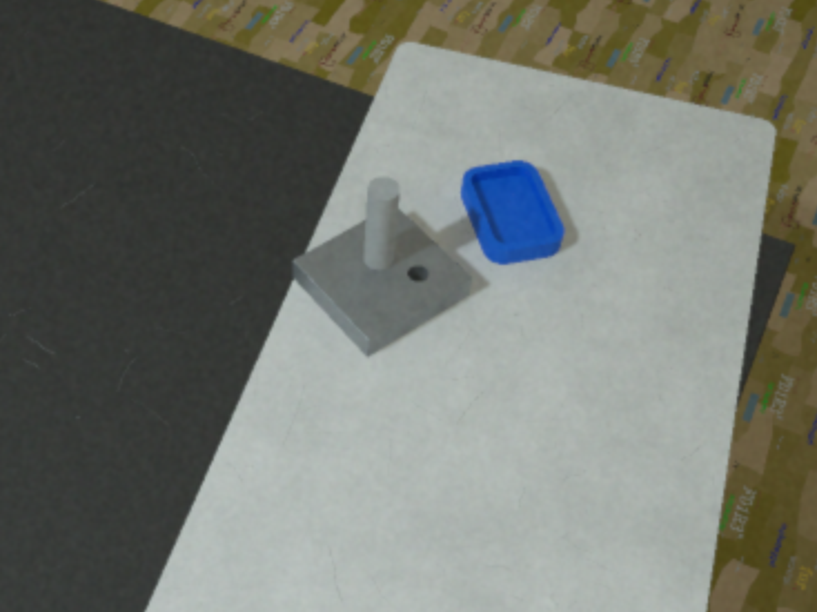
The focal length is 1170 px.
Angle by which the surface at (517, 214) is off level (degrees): 0
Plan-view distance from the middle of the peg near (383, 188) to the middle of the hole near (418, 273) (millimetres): 30
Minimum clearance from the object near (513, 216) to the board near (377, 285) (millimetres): 32
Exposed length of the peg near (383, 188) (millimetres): 70
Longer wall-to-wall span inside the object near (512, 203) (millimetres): 71
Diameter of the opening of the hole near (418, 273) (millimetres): 15
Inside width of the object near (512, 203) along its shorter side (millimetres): 45
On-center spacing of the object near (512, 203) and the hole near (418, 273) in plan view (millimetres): 100
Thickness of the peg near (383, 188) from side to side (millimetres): 21
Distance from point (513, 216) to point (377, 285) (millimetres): 128
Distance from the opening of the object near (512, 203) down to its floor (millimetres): 10
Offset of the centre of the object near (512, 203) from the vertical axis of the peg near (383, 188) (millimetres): 113
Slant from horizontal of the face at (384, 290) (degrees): 0
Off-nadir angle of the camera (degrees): 38
